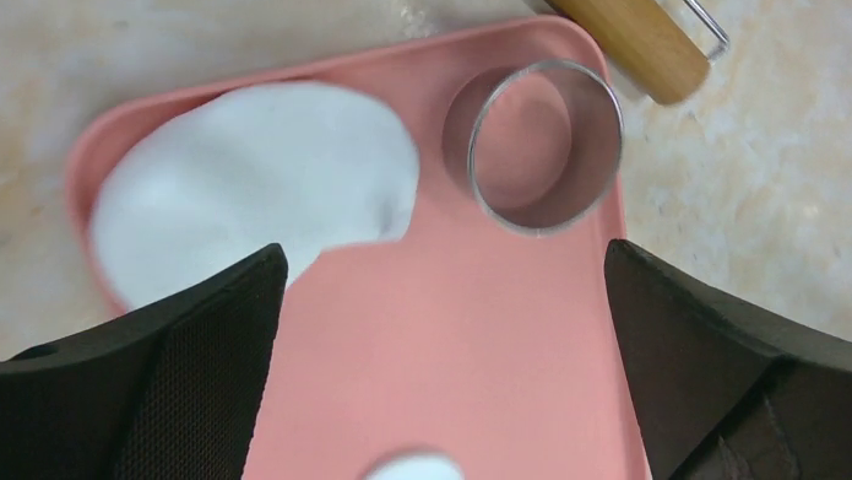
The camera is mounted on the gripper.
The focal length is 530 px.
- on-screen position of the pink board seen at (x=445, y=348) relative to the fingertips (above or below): Below.
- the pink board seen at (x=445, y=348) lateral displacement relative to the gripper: 2 mm left.
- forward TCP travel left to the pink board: 24 mm.
